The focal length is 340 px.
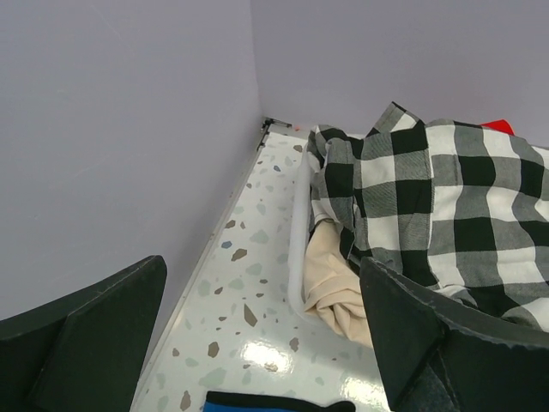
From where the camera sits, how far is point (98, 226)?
30.5cm

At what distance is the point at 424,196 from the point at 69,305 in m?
0.350

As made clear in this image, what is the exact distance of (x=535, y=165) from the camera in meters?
0.394

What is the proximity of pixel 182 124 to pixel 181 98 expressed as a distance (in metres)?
0.030

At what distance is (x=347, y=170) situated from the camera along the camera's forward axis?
0.348 metres

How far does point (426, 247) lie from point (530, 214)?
0.472 ft

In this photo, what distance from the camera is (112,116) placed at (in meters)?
0.286

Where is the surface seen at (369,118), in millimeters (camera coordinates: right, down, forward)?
(154, -156, 575)

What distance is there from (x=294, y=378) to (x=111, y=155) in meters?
0.323

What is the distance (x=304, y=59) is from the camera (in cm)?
52.2

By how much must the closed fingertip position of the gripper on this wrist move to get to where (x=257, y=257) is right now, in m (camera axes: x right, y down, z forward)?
(-0.024, 0.047, 0.341)

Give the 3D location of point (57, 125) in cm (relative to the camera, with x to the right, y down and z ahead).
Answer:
(-16.0, -6.0, 23.8)

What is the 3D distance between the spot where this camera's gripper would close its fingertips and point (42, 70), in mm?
199

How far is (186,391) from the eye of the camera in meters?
0.401

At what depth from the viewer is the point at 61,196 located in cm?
25.8

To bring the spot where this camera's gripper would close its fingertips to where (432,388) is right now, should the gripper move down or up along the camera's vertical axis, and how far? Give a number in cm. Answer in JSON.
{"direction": "down", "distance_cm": 1.9}

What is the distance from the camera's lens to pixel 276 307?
0.451 meters

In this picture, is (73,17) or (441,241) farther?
(441,241)

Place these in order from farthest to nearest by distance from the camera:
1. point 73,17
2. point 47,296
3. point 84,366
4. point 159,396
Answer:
point 159,396, point 47,296, point 73,17, point 84,366

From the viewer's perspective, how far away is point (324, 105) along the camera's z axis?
0.584 metres

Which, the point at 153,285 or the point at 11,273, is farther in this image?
the point at 11,273

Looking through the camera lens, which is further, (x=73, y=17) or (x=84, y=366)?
(x=73, y=17)

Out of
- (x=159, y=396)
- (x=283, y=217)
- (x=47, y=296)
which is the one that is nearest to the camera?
(x=47, y=296)

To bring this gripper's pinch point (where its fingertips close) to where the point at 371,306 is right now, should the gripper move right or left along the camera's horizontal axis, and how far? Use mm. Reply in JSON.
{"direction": "right", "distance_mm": 44}

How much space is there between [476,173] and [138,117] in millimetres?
362

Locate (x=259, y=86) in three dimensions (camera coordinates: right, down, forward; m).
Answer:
(-0.037, -0.218, 0.594)

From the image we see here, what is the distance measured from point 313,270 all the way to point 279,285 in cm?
12.7
